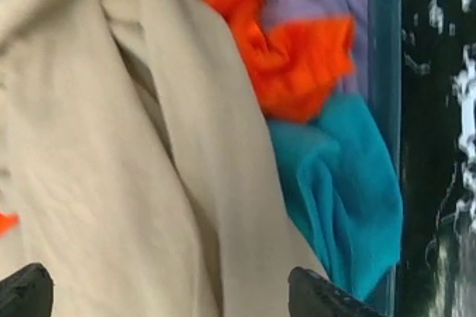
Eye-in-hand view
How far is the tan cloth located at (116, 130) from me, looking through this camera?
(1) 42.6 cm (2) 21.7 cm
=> 2
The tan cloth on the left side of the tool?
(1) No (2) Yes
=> 2
